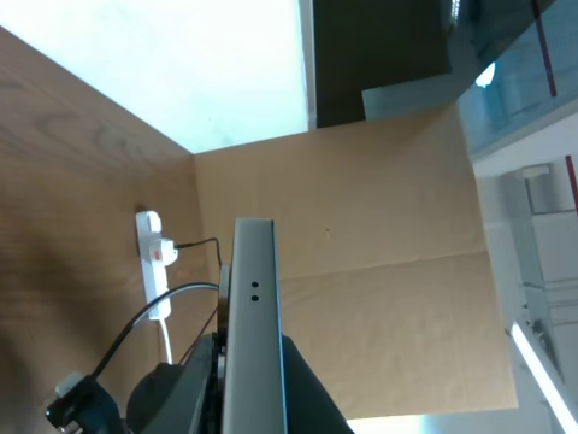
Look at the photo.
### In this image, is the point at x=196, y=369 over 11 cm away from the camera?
No

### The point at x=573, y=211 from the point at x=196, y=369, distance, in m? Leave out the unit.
3.912

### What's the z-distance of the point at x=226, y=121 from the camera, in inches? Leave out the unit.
36.5

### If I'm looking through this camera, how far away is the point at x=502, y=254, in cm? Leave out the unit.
356.6

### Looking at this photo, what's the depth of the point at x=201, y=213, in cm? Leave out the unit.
116.7

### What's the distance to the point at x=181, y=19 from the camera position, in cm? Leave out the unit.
50.2

